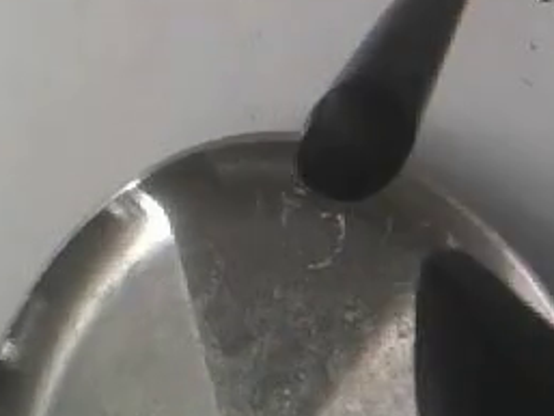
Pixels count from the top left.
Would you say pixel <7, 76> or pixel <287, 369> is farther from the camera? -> Pixel <7, 76>
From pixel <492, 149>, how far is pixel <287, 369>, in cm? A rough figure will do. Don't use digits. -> Ten centimetres
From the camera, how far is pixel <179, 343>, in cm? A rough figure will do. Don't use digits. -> Forty-one centimetres
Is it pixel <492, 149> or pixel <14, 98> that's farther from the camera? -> Pixel <14, 98>
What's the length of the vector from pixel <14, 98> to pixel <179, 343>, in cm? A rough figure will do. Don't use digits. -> Seventeen centimetres
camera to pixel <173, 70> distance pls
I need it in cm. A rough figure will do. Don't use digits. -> Forty-five centimetres
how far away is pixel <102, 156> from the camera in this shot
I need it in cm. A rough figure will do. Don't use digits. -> Forty-six centimetres
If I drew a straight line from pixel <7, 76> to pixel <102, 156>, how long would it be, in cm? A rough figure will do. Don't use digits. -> Nine centimetres
